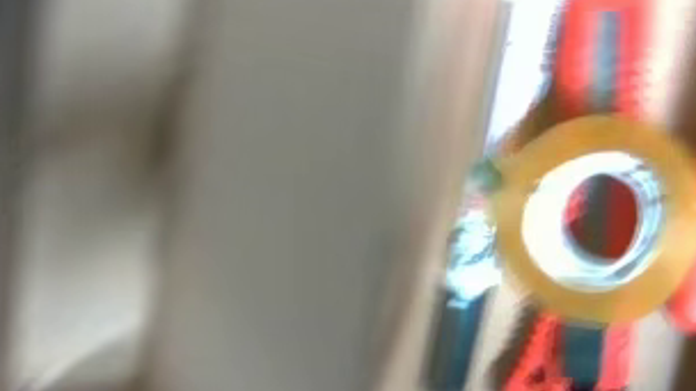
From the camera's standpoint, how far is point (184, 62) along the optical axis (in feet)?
0.82

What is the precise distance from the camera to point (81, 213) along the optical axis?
0.879 feet

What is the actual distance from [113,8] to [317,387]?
0.511ft

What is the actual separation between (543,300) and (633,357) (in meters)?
0.05

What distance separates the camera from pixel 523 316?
0.752ft

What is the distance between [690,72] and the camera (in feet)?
0.68

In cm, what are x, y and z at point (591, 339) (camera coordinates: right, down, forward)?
(7.3, 4.3, 21.5)

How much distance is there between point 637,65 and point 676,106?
0.056ft

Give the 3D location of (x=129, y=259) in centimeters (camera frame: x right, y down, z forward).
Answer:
(-7.5, 2.2, 26.5)

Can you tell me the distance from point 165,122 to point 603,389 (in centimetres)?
16.5

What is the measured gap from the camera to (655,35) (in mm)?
207

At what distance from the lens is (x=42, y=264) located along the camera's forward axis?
0.902 feet

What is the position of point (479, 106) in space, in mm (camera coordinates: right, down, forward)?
(39, -26, 218)

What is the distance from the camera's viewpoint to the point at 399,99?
0.13 meters

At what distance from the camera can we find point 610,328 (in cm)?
21.4

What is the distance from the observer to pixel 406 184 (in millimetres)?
136

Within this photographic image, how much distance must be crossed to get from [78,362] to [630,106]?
0.652 ft
